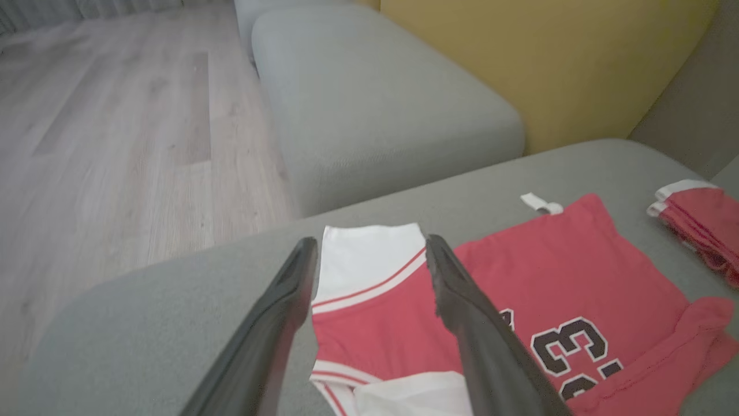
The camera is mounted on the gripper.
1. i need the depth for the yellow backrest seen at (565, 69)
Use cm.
about 61.1 centimeters
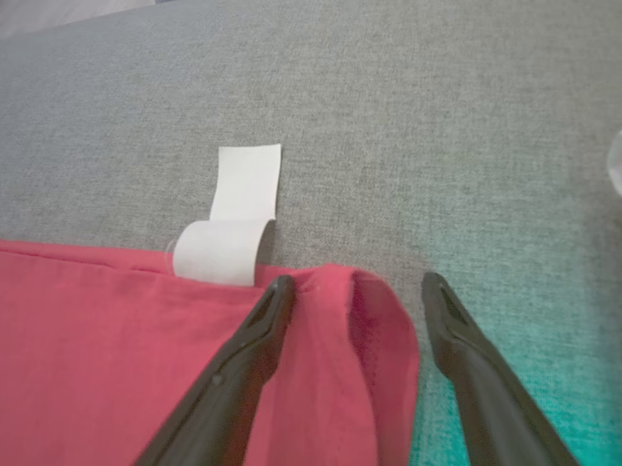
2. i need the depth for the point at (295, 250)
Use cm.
about 11.3 centimeters
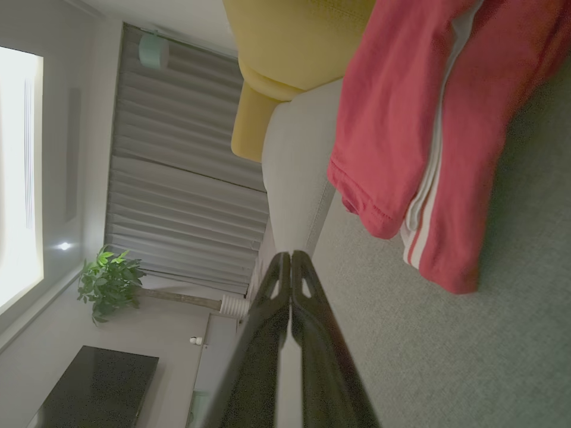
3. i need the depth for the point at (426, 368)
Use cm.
about 17.2 centimeters
